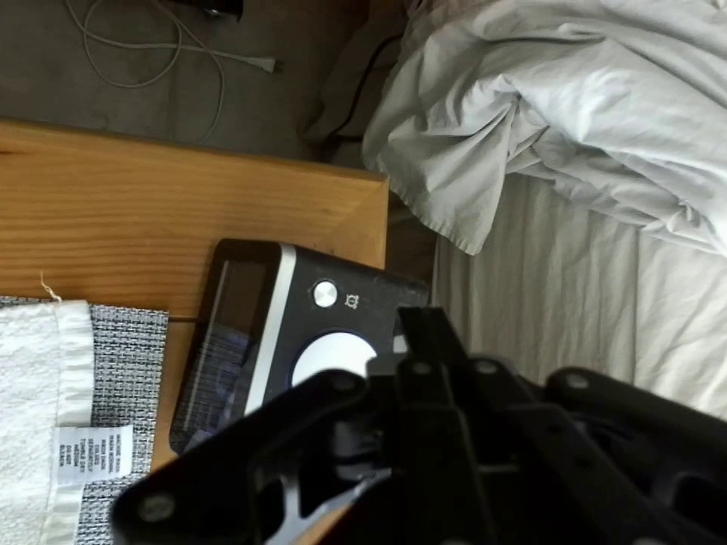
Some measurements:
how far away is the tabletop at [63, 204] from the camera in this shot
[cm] around 23.8 centimeters
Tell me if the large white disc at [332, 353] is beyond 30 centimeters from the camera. nope
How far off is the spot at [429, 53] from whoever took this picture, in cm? around 50.1 centimeters
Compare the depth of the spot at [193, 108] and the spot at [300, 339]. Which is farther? the spot at [193, 108]
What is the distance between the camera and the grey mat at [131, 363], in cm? around 25.2 centimeters
